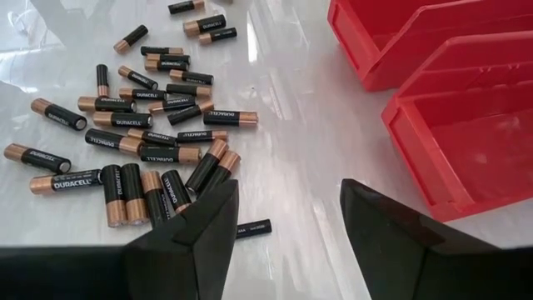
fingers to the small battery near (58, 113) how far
9.3 in.
